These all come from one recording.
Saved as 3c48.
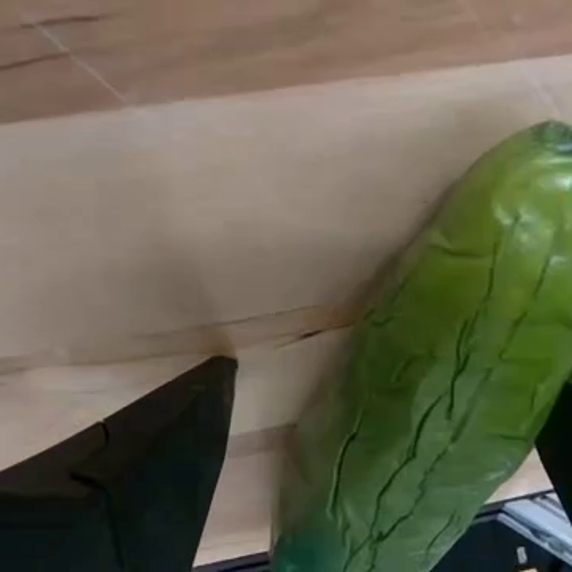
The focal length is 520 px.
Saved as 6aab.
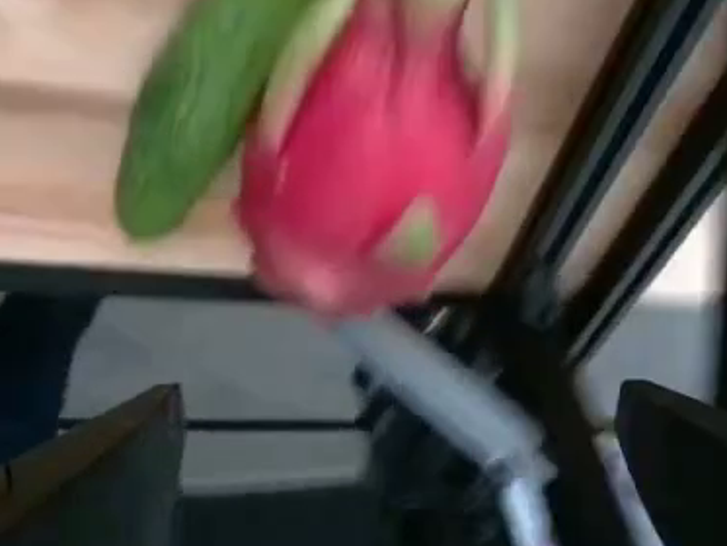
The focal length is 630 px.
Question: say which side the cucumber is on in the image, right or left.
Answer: left

